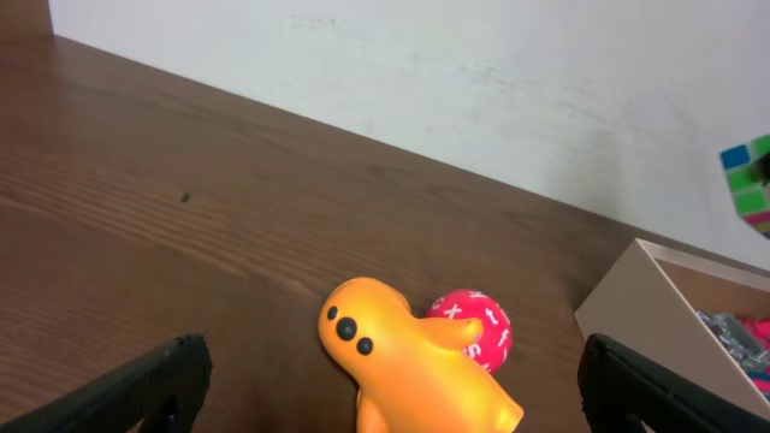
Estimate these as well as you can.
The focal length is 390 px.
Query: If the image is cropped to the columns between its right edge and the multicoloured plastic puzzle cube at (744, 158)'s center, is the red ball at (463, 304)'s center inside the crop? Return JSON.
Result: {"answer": "no"}
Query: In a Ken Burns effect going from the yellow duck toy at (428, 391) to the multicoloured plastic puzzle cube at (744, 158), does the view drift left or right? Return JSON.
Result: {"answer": "right"}
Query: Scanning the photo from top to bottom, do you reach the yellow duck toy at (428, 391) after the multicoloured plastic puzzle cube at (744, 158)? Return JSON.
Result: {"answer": "yes"}
